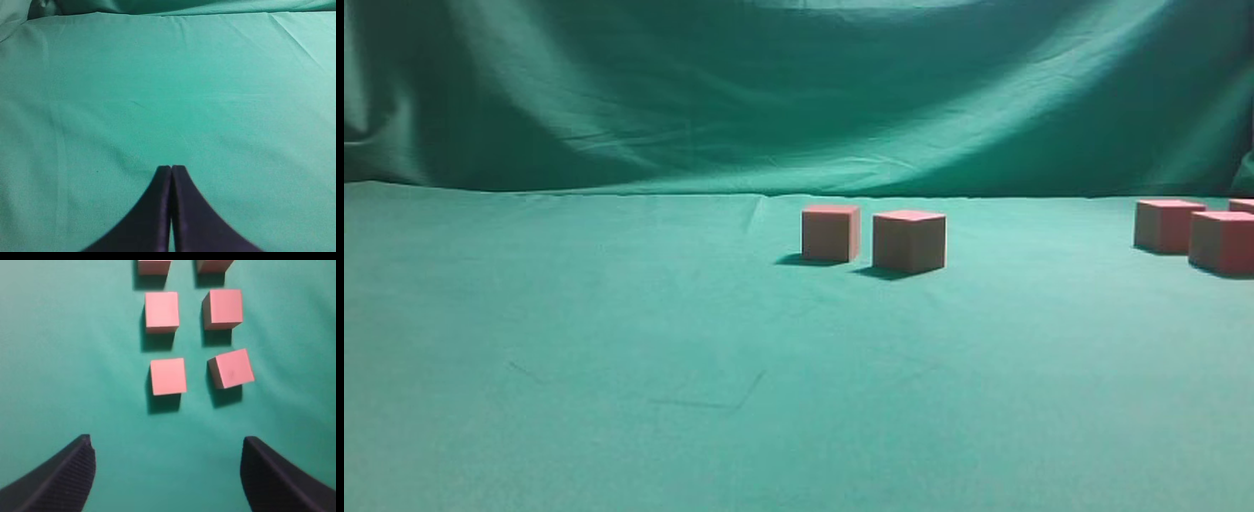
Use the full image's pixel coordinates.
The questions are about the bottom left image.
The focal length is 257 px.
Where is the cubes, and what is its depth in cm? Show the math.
Position in the image: (168, 376)
Endpoints: (151, 378), (186, 375)
Span in pixels = sqrt((186 - 151)**2 + (378 - 375)**2) = 35 px
Actual span ~ 3.1 cm
Distance = focal length * actual span / span in pixels = 257 * 3.1 / 35 = 22.8 cm
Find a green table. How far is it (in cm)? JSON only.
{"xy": [68, 365], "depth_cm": 24.8}
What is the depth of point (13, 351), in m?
0.244
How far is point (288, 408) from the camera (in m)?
0.267
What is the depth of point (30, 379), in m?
0.244
